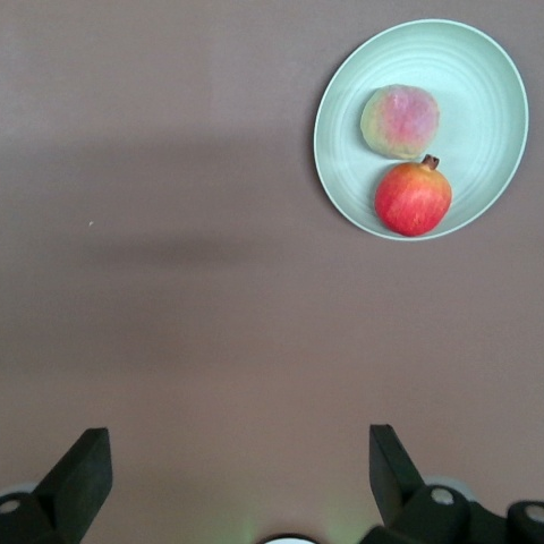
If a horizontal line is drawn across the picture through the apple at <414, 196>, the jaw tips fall below it.
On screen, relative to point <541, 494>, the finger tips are higher.
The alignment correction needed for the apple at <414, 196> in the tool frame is 162 mm to the right and 105 mm up.
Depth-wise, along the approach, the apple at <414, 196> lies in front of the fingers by 296 mm.
